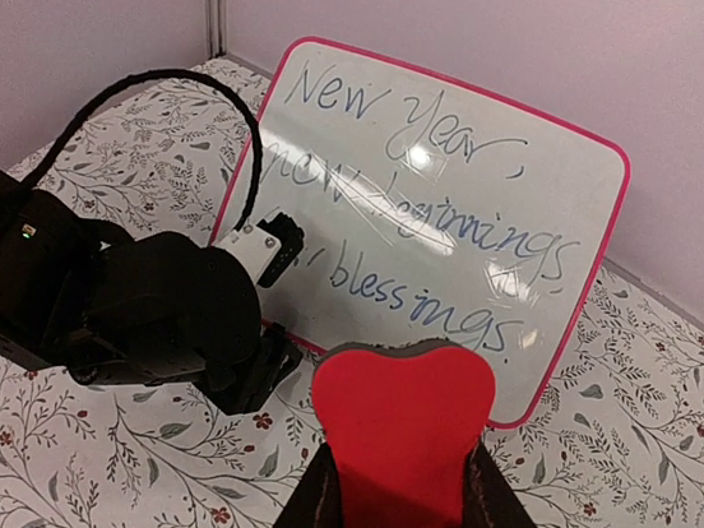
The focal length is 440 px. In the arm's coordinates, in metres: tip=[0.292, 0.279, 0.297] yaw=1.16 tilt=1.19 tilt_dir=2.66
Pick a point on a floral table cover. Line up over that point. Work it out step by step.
Floral table cover: at (630, 454)
Where the gripper would land: (402, 458)
Gap right in the picture ≈ 0.303 m
Gap up in the picture ≈ 0.058 m
Picture right, in the arm's axes = (cos(yaw), sin(yaw)) = (cos(1.16), sin(1.16)) = (0.399, 0.917)
Picture up, in the arm's axes = (-sin(yaw), cos(yaw)) = (-0.917, 0.399)
Move = gap right × picture right + gap up × picture up = 0.303 × (0.399, 0.917) + 0.058 × (-0.917, 0.399) = (0.068, 0.301) m
Goal = tip + move = (0.292, 0.279) + (0.068, 0.301) = (0.360, 0.580) m
Length of the move = √(0.068² + 0.301²) = 0.309 m
Lined up before the move (within 0.02 m)? 0.309 ≥ 0.02, so no
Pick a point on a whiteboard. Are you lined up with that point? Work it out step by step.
Whiteboard: at (454, 209)
Where the gripper would land: (402, 458)
Gap right in the picture ≈ 0.075 m
Gap up in the picture ≈ 0.242 m
Picture right, in the arm's axes = (cos(yaw), sin(yaw)) = (cos(1.16), sin(1.16)) = (0.399, 0.917)
Picture up, in the arm's axes = (-sin(yaw), cos(yaw)) = (-0.917, 0.399)
Move = gap right × picture right + gap up × picture up = 0.075 × (0.399, 0.917) + 0.242 × (-0.917, 0.399) = (-0.192, 0.165) m
Goal = tip + move = (0.292, 0.279) + (-0.192, 0.165) = (0.100, 0.444) m
Length of the move = √((-0.192)² + 0.165²) = 0.253 m
Lined up (within 0.02 m)? 0.253 ≥ 0.02, so no
